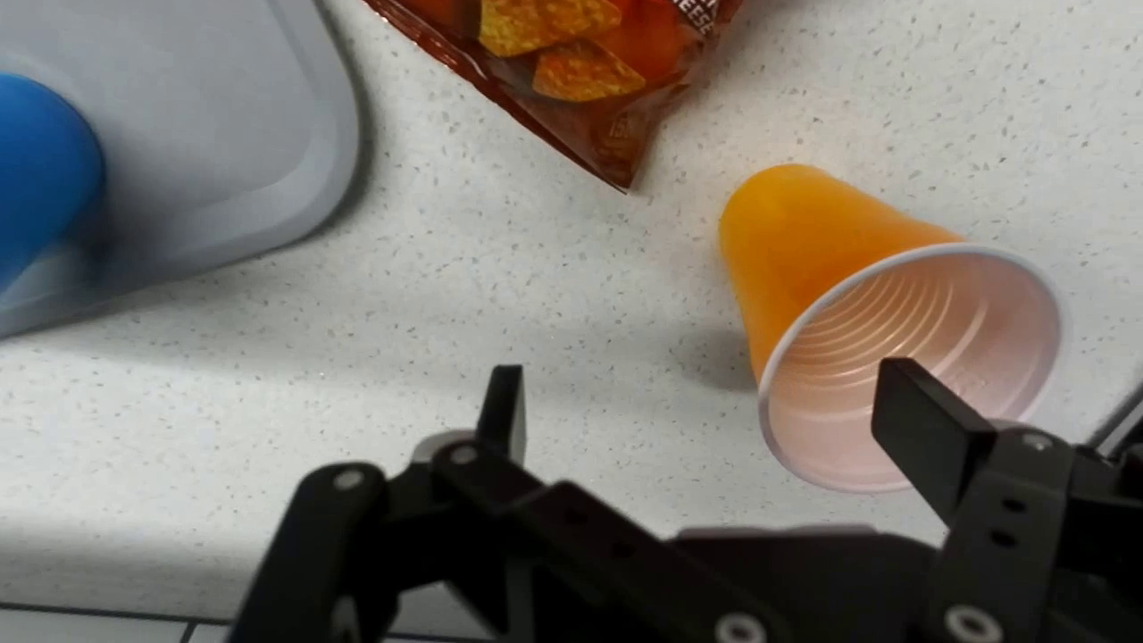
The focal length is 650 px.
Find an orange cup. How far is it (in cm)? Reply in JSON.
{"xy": [938, 300], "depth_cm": 22.9}
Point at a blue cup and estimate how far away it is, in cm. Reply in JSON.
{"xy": [49, 146], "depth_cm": 22.8}
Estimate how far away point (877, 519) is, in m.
0.41
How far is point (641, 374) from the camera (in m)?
0.34
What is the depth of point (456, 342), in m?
0.32
